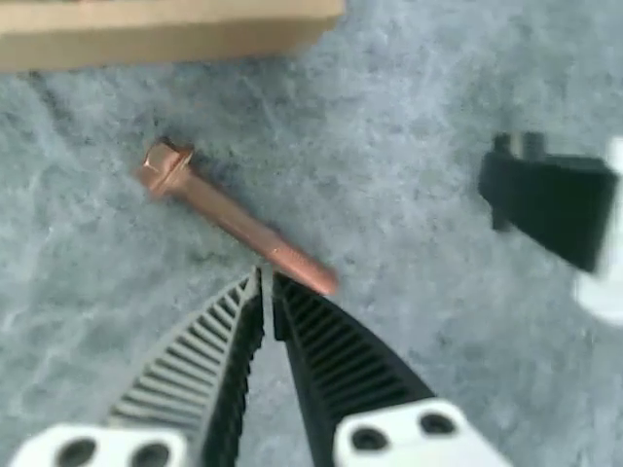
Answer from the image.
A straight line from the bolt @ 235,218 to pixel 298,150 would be 1.5 inches long.
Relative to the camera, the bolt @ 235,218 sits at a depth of 6.2 inches.
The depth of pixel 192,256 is 6.4 inches.
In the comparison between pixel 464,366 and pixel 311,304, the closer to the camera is pixel 311,304.
